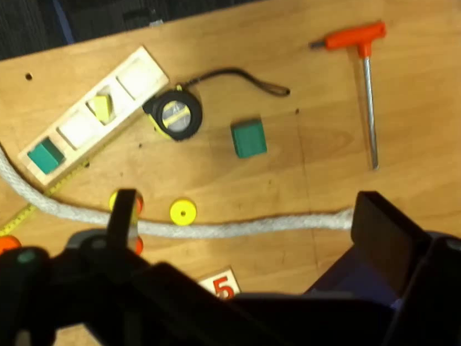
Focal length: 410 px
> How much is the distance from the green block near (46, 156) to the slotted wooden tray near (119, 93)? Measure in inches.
4.8 in
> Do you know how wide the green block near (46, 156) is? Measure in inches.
1.4 in
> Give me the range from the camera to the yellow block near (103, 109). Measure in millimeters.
508 mm
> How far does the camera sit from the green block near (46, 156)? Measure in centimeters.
51.2 cm
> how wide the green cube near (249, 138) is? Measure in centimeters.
4.1 cm
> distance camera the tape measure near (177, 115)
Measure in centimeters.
50.2 cm
